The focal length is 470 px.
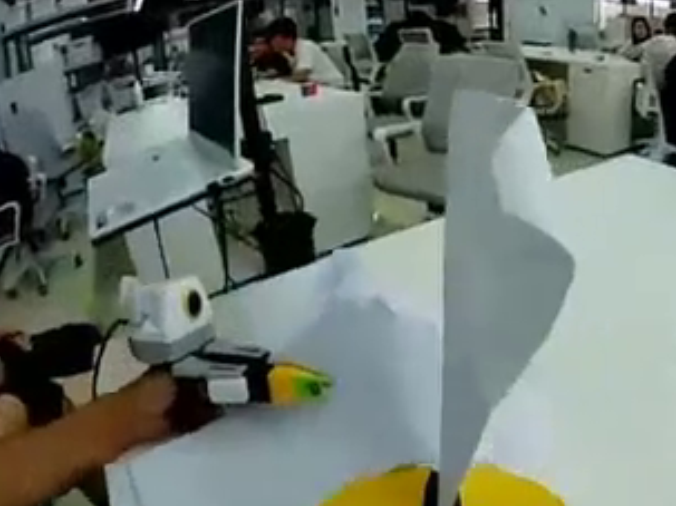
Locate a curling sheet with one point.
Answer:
[496, 250]

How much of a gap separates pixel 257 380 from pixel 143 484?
0.167m

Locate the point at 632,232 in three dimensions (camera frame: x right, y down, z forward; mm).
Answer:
(465, -34, 643)

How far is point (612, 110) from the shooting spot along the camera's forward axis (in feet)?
10.040

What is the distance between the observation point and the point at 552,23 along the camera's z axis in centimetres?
470.8

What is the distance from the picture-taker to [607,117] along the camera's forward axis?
3071 mm

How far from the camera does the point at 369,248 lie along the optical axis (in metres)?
0.715

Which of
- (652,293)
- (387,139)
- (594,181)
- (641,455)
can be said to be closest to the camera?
(641,455)

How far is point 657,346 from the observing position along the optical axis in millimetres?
416

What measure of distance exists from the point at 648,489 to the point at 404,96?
2866 mm

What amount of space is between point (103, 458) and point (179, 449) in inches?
3.32

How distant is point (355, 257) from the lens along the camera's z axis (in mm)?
699

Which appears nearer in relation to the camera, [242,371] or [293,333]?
[242,371]

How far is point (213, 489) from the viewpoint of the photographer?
36.6cm

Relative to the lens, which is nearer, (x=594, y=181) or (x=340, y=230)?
(x=594, y=181)

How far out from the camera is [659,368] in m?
0.387

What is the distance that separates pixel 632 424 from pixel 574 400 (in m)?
0.062

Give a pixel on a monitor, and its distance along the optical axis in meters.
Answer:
[217,72], 0.689 meters

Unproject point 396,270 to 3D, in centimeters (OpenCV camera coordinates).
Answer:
(8.0, 2.5, 64.7)
